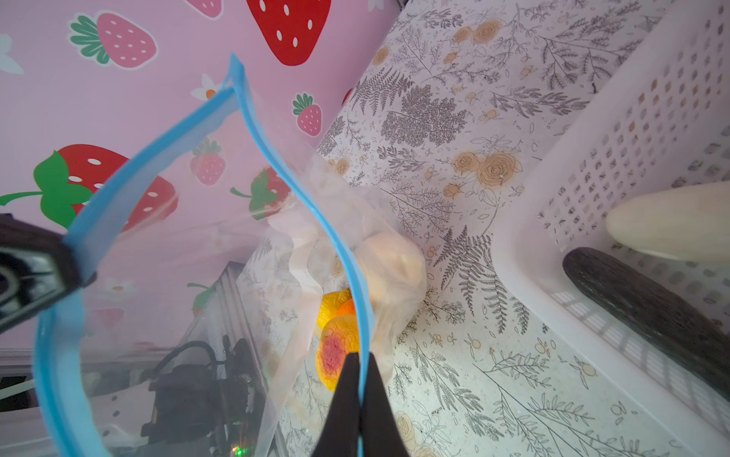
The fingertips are 22 centimeters off the table.
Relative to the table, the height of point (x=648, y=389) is 10 centimeters.
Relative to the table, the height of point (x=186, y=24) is 28 centimeters.
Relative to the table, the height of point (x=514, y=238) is 10 centimeters.
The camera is 31 centimeters above the table.
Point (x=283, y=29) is 15 centimeters above the table.
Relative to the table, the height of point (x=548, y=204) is 9 centimeters.
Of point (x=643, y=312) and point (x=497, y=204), point (x=497, y=204) is lower.
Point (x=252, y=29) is 20 centimeters above the table.
